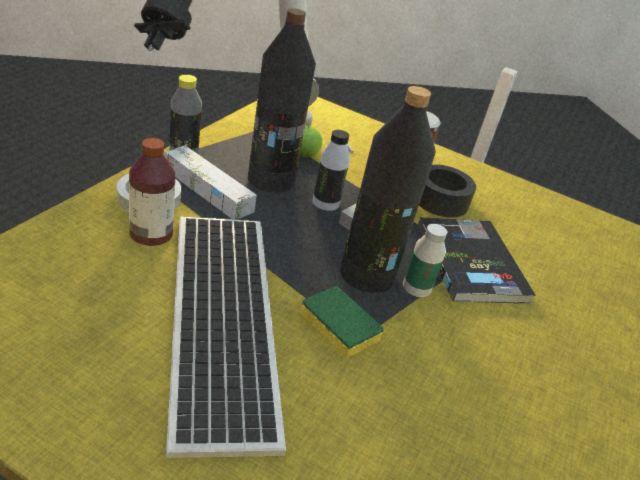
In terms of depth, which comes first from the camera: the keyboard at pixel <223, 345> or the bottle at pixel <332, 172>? The keyboard.
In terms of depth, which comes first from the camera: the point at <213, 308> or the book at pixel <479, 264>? The point at <213, 308>.
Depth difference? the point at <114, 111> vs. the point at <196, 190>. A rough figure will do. Approx. 180 centimetres.
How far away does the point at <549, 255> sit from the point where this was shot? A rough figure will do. Approx. 114 centimetres.
